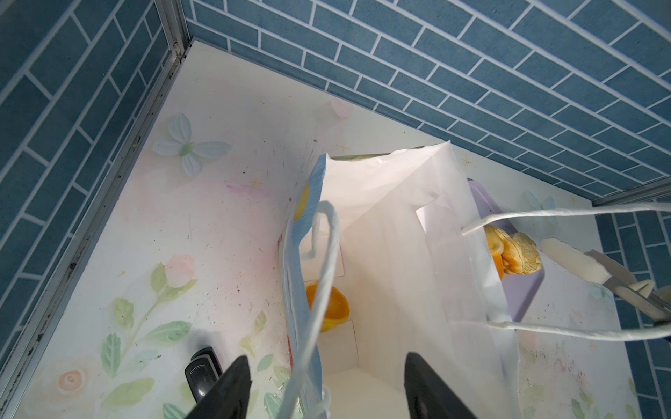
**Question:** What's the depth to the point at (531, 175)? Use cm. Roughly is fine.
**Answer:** 68 centimetres

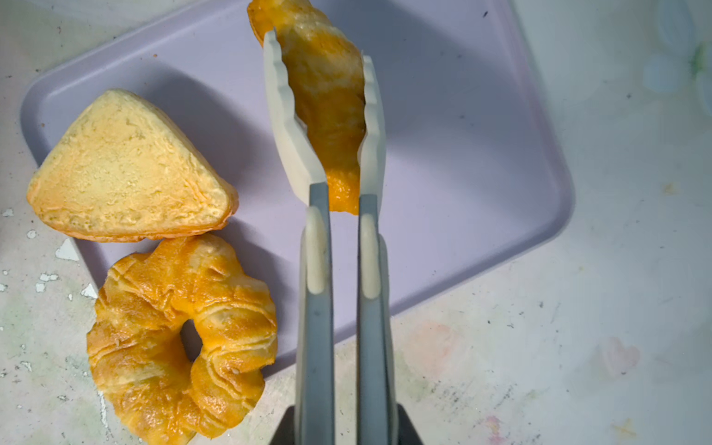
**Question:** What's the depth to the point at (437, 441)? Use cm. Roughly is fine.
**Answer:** 27 centimetres

